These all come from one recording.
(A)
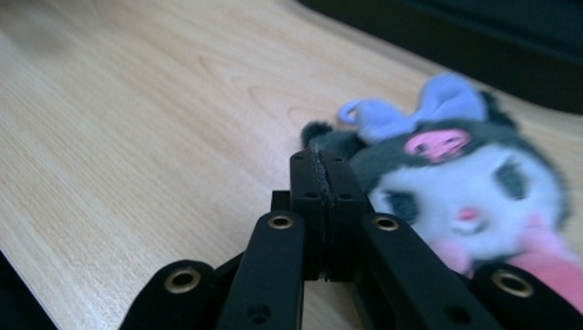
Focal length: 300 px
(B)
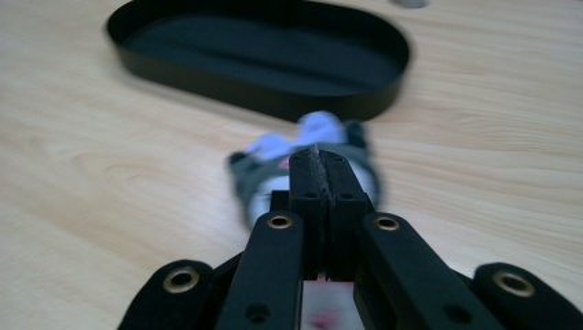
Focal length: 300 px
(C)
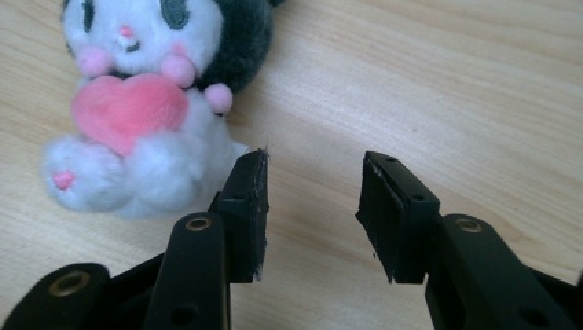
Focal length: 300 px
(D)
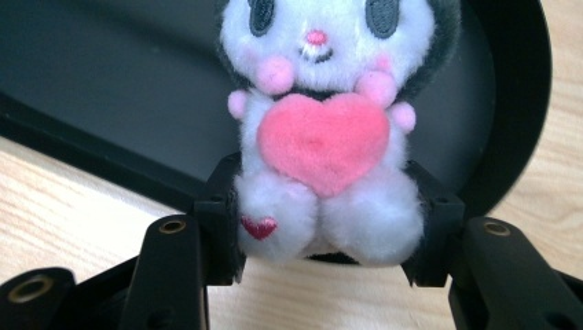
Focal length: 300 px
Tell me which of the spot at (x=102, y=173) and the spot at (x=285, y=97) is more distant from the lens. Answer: The spot at (x=102, y=173).
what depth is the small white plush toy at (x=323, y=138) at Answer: 57 millimeters.
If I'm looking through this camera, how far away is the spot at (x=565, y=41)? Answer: 148 millimeters.
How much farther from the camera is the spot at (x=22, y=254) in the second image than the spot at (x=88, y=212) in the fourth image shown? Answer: 34 millimeters.
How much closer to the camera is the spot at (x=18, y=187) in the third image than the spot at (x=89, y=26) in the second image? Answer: 238 millimeters.
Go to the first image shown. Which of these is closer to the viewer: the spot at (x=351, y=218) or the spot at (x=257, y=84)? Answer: The spot at (x=351, y=218).
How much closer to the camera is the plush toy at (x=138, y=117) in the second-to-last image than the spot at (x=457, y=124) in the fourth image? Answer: 61 millimeters.
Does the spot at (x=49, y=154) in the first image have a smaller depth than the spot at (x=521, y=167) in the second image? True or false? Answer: True.
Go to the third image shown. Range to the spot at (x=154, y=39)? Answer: 92 millimeters.
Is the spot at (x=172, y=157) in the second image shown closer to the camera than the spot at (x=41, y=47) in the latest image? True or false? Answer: False.
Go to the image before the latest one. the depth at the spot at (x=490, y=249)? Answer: 62 millimeters.
